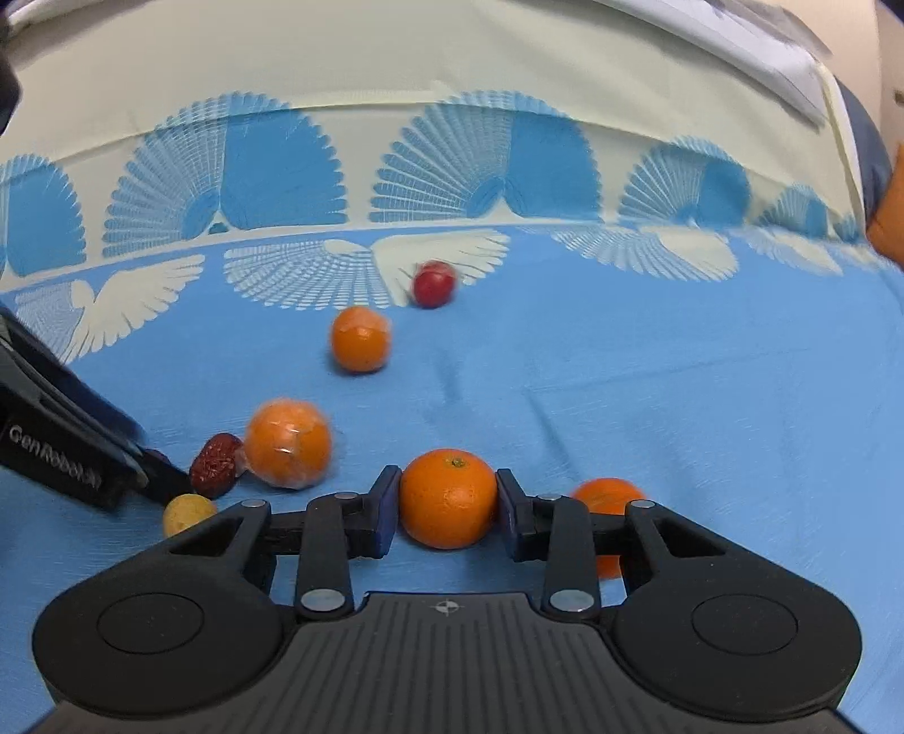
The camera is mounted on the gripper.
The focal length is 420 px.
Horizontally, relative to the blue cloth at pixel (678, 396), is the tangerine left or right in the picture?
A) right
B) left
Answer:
B
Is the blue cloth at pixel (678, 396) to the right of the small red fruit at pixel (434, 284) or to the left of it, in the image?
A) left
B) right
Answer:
B
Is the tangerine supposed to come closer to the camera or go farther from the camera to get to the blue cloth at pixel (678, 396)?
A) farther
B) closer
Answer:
A
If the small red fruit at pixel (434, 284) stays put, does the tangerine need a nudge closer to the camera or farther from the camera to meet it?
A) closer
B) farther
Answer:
B
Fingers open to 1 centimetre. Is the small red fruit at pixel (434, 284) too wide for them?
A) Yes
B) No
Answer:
A
